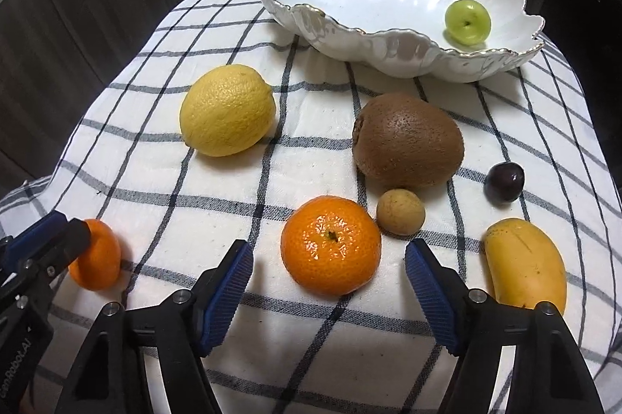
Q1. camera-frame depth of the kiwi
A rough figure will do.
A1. I'd say 5 inches.

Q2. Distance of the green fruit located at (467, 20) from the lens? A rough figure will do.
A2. I'd estimate 8 inches.

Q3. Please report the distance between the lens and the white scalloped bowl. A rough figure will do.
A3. I'd say 6 inches.

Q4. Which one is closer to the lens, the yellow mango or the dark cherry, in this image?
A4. The yellow mango is the nearer one.

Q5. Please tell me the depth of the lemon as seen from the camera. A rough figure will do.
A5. It's roughly 5 inches from the lens.

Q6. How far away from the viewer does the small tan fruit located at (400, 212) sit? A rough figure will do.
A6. About 5 inches from the camera.

